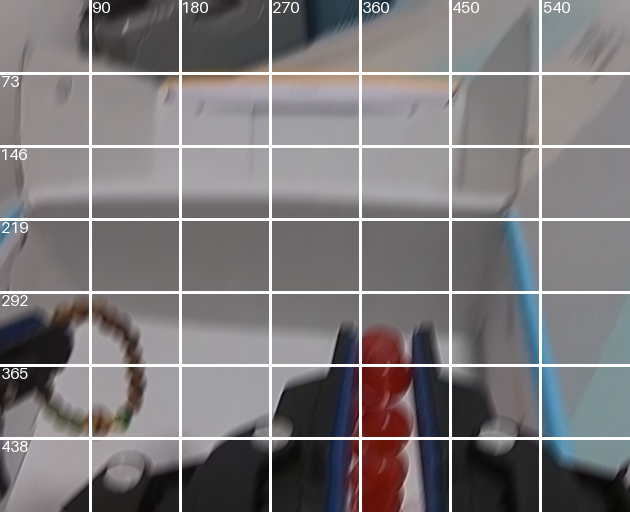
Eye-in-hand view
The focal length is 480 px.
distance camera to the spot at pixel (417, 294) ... 31 centimetres.
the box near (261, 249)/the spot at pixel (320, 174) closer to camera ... The box near (261, 249).
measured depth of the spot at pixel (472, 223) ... 26 centimetres.
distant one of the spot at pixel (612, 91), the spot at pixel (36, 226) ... The spot at pixel (612, 91).
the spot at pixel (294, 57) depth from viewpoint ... 80 centimetres.
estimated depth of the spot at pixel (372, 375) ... 12 centimetres.
